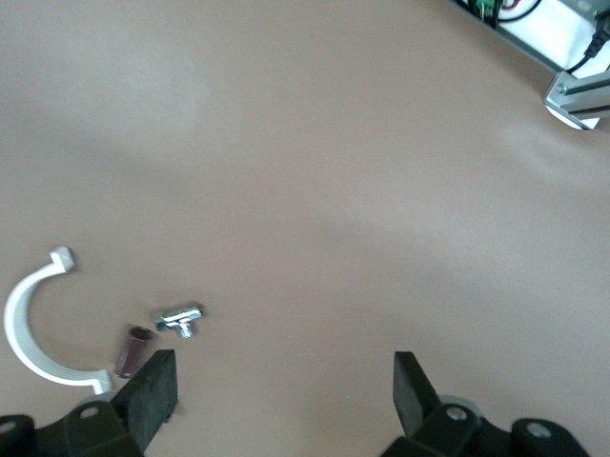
Q: From the camera, how far is the brown cylinder near (x=132, y=349) in cm? A rough figure will do.
A: 47
Q: If I'm looking through this camera, how far away is the spot at (x=416, y=39) in cm? A rough figure will do.
A: 45
Q: Give the depth of the spot at (x=50, y=417) relative to the camera. [cm] A rough figure will do.
A: 50
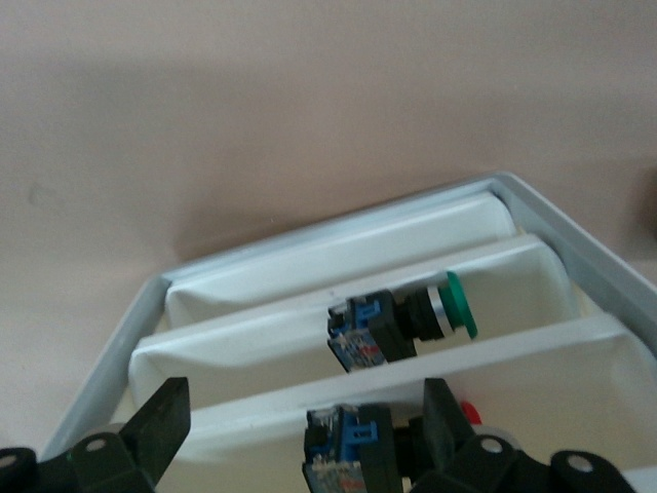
Q: From the camera, how far is the spot at (x=535, y=341) in cm? A rough figure will do.
A: 17
Q: If I'm looking through this camera, how far away is the green cap near (x=453, y=306) in cm? A rough figure will do.
A: 21
Q: Give the depth of the top drawer near (x=339, y=256) relative to the camera. [cm] A rough figure will do.
A: 29
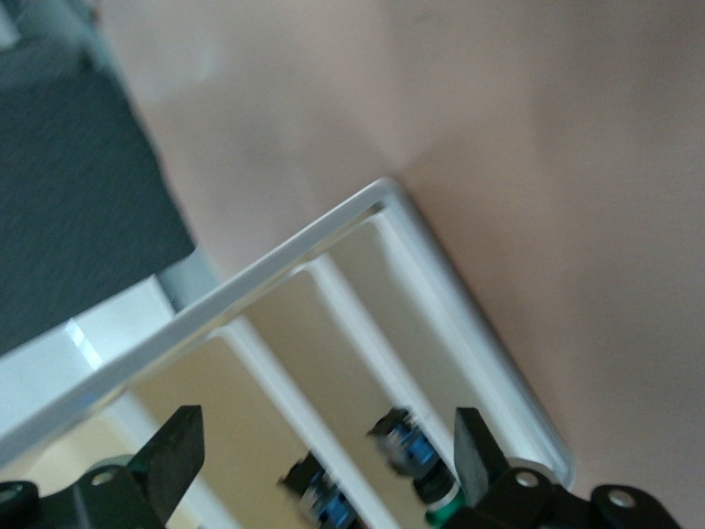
Q: From the camera, how far is the drawer lips near (x=353, y=320) in cm? A rough figure will do.
A: 28
Q: If I'm looking through this camera, how far away is the spot at (x=576, y=123) in cm? A rough figure will do.
A: 22
Q: Give the depth of the spot at (x=411, y=123) relative to the camera. [cm] A rough figure will do.
A: 29
